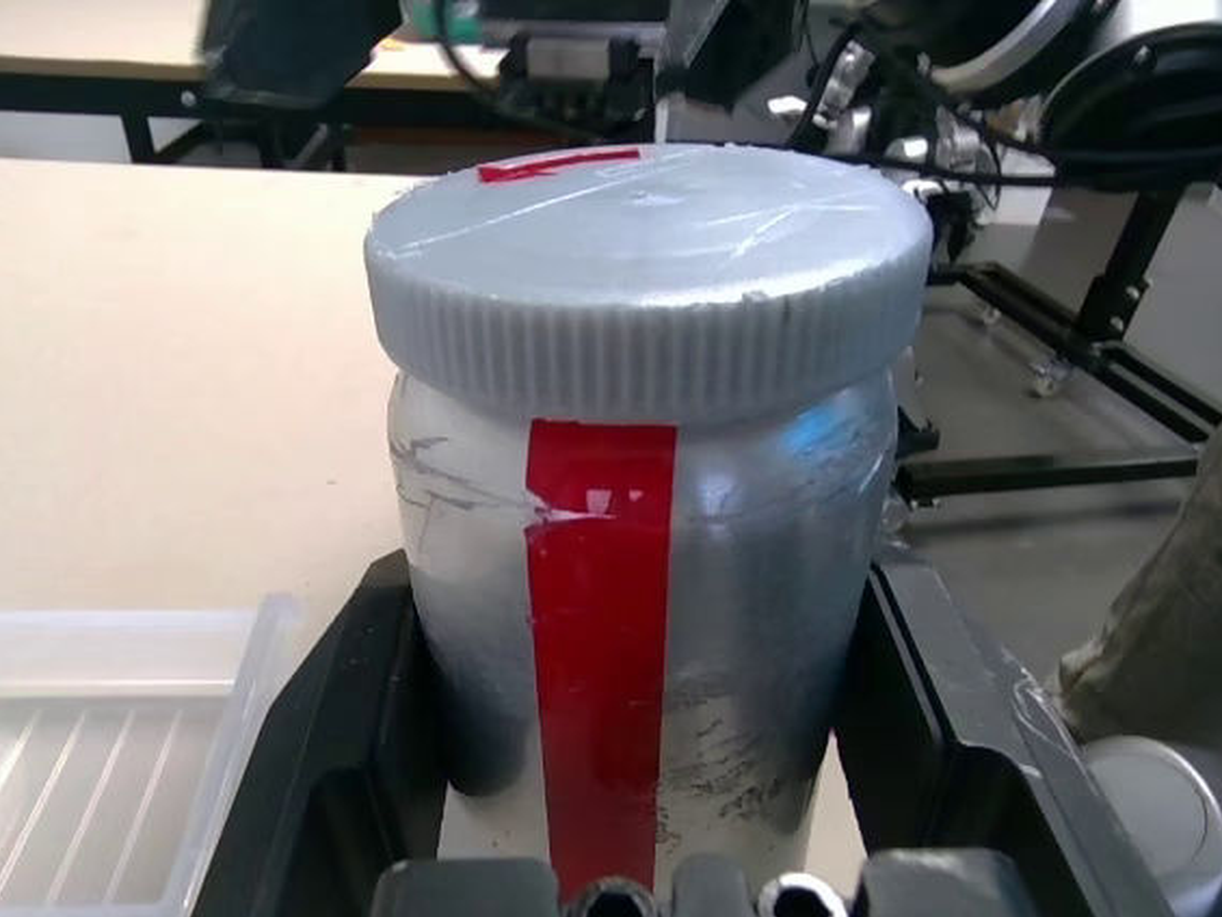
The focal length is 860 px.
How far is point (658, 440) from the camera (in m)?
0.076
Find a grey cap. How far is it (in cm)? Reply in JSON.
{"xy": [667, 282], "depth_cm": 7.2}
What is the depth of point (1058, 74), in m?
0.289
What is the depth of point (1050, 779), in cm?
7.9
